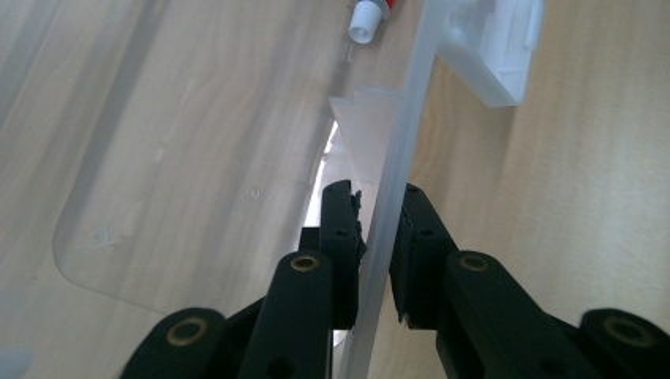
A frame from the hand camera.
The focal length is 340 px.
- point column 33, row 248 camera distance (inches): 7.6
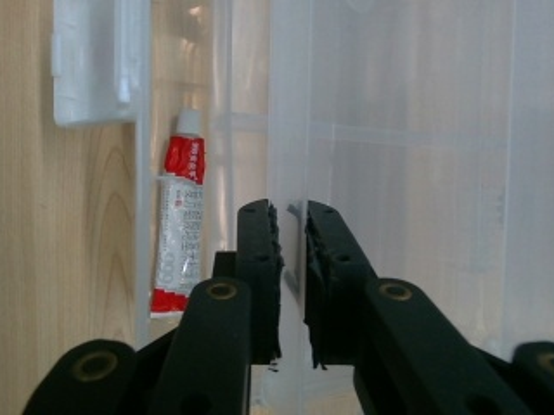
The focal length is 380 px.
- point column 144, row 192 camera distance (inches): 9.4
